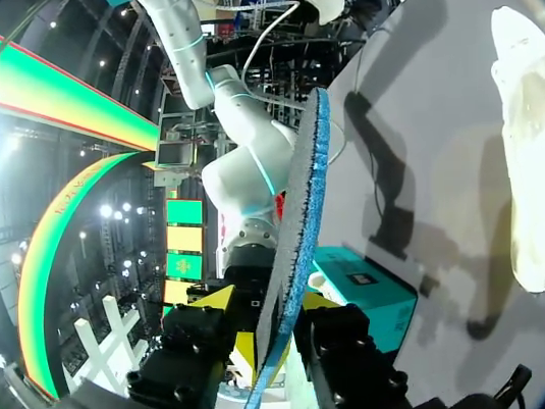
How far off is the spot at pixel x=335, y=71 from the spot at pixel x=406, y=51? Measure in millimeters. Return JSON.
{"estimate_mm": 2253}

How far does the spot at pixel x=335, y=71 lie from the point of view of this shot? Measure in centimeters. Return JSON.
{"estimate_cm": 211.5}

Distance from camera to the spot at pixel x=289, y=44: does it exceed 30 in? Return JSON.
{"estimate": true}

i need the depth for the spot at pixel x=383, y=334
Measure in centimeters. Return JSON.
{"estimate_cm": 29.6}

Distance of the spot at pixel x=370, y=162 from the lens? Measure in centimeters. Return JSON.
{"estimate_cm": 50.5}

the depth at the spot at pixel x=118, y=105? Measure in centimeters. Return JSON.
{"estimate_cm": 359.5}

